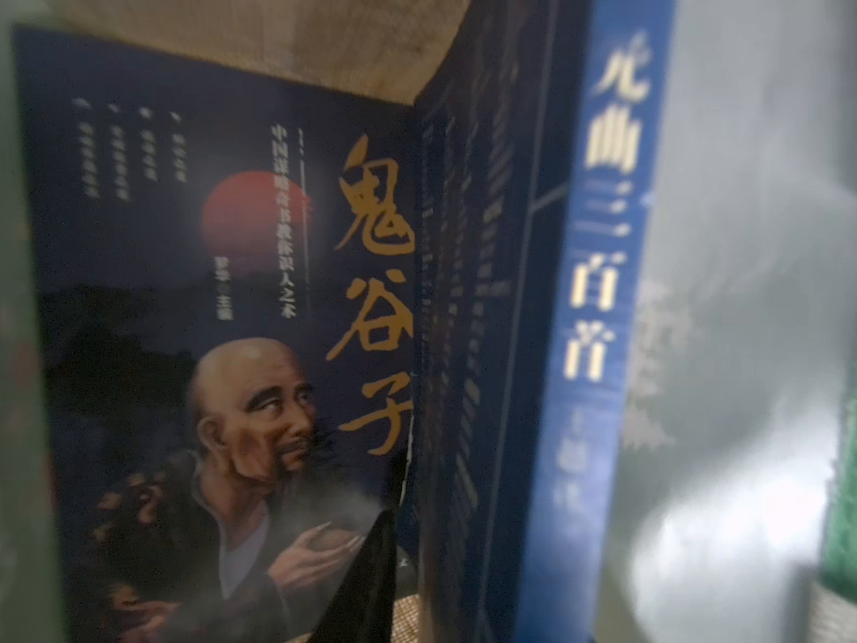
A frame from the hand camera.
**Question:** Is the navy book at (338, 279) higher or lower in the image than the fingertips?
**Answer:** higher

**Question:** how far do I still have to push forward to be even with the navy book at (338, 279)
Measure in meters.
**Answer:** 0.076 meters

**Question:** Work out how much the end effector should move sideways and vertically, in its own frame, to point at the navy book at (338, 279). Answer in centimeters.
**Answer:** left: 4.4 centimeters, up: 3.5 centimeters

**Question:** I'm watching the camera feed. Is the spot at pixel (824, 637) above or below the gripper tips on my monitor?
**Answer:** below

